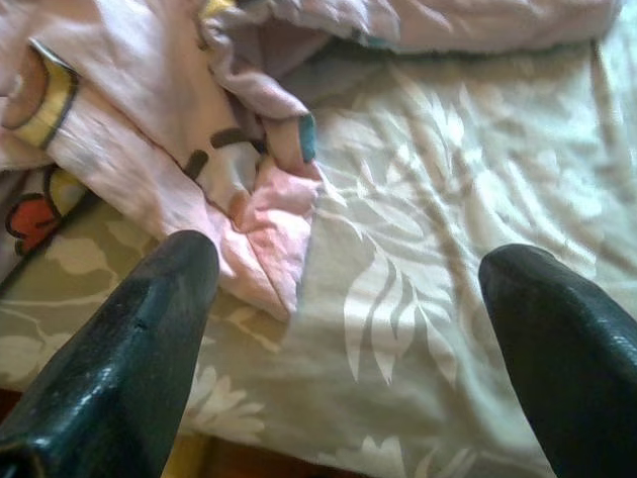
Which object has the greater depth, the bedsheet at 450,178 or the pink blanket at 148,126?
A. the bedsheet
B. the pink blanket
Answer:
A
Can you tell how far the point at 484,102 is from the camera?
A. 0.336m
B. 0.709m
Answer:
A
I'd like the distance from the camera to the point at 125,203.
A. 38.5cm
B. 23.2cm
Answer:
B
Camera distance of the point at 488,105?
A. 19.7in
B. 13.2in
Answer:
B
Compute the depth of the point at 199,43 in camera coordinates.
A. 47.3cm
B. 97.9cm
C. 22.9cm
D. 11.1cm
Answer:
C
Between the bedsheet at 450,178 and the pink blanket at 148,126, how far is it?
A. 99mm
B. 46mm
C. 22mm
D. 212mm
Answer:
D
